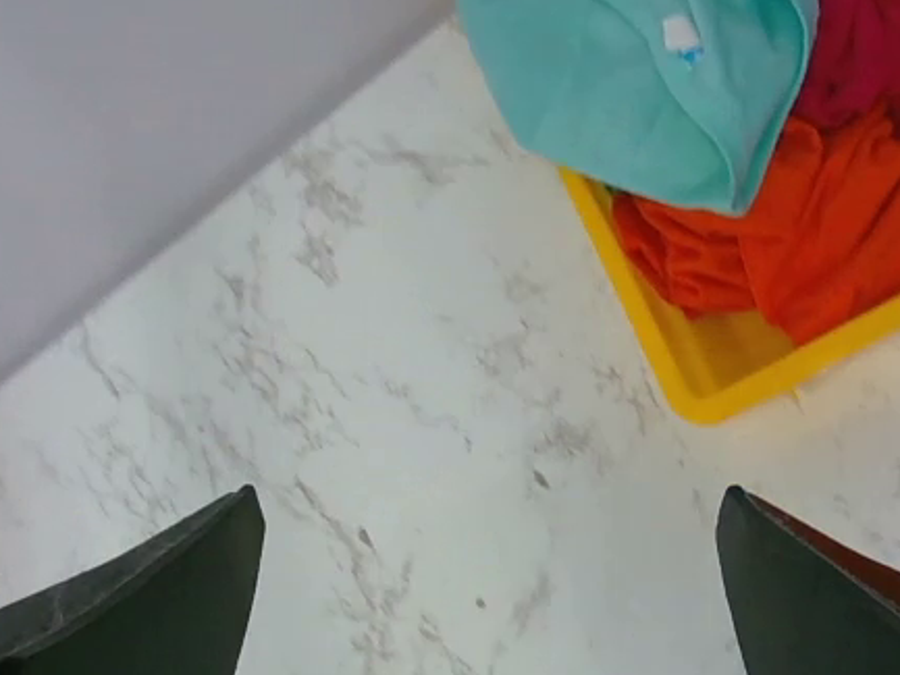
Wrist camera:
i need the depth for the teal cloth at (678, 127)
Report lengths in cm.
37.5
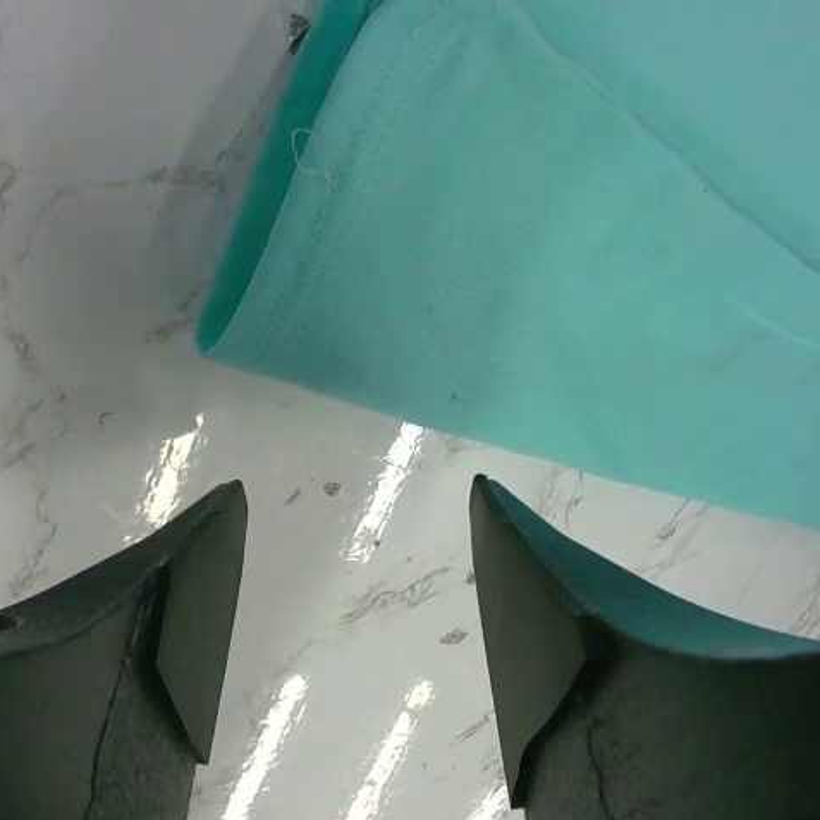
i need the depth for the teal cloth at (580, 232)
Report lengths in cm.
19.7
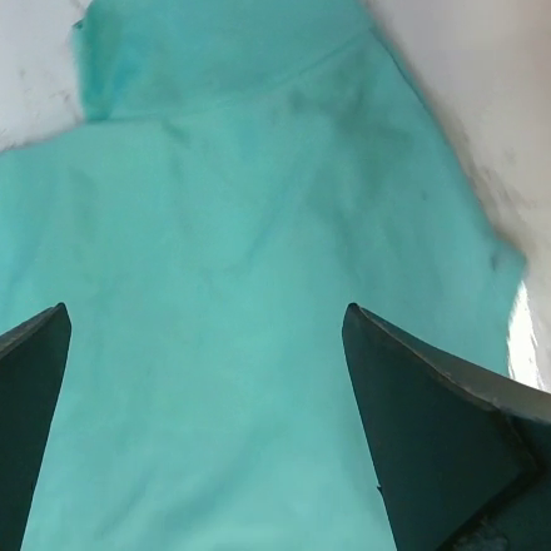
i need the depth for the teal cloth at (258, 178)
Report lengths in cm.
28.4
